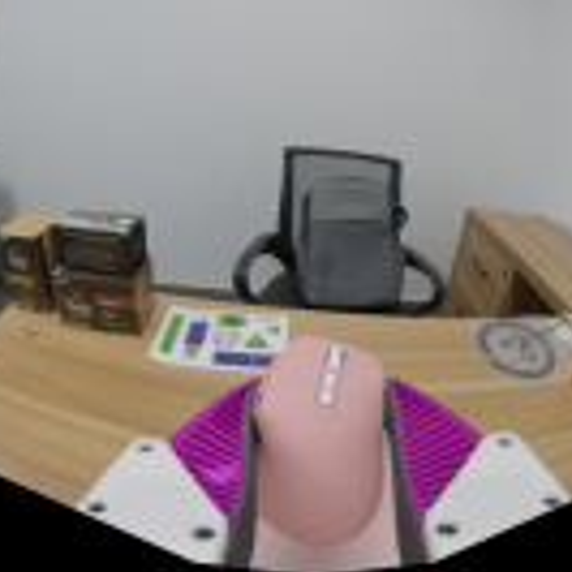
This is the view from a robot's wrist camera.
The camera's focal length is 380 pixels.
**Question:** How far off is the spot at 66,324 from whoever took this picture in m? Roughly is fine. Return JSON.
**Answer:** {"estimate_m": 0.5}

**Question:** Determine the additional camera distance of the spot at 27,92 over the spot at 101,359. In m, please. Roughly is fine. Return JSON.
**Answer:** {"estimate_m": 1.0}

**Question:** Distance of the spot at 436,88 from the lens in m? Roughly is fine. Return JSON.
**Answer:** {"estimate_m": 1.4}

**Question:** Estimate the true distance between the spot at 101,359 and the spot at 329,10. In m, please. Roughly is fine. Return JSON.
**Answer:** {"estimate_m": 1.6}

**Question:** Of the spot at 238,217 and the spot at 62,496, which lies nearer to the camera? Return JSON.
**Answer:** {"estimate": "spot at 62,496"}

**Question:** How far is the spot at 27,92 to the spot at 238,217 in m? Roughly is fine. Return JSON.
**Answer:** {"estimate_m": 1.4}

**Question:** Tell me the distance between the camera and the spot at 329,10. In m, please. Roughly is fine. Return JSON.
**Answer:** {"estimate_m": 1.3}

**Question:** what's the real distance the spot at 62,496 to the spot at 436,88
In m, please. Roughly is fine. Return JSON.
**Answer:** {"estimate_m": 1.8}

